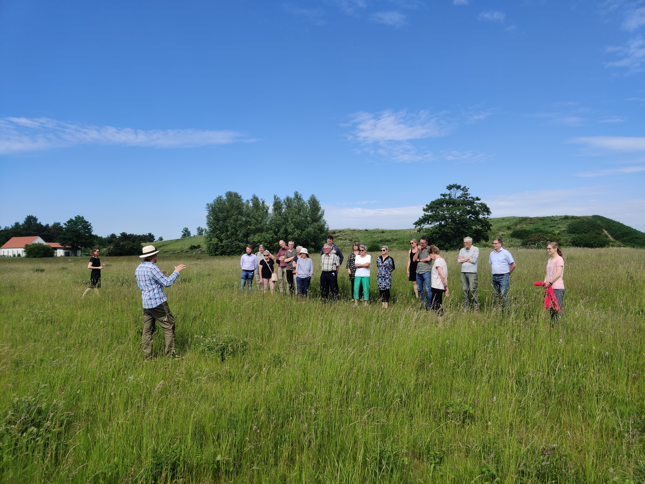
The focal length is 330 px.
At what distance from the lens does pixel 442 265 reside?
8.00 meters

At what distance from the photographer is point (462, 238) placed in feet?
147

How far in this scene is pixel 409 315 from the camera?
687 cm

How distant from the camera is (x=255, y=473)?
2637mm

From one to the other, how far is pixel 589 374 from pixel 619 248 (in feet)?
80.5

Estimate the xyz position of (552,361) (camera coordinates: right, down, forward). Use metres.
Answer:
(3.26, 1.69, 4.64)

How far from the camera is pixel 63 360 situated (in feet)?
15.5

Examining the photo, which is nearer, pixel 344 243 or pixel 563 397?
pixel 563 397

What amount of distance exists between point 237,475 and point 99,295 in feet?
31.0

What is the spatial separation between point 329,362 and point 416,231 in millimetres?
59696

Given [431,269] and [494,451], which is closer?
[494,451]

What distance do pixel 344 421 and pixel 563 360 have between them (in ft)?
11.9

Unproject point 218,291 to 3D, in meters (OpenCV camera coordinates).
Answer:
(-3.35, 1.59, 10.50)

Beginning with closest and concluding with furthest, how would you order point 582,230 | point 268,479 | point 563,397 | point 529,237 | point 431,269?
point 268,479, point 563,397, point 431,269, point 529,237, point 582,230

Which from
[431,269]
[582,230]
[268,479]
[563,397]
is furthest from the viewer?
[582,230]

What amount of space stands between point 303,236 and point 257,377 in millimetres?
50675

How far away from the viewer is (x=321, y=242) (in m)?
57.3

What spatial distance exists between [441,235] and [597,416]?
45.1 metres

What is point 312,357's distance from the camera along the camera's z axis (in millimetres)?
4809

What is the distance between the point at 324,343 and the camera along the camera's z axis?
5.36m

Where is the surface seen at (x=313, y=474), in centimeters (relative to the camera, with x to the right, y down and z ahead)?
(-7, 187, 264)

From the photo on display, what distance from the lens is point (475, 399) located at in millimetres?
3729

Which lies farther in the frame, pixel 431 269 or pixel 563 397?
pixel 431 269
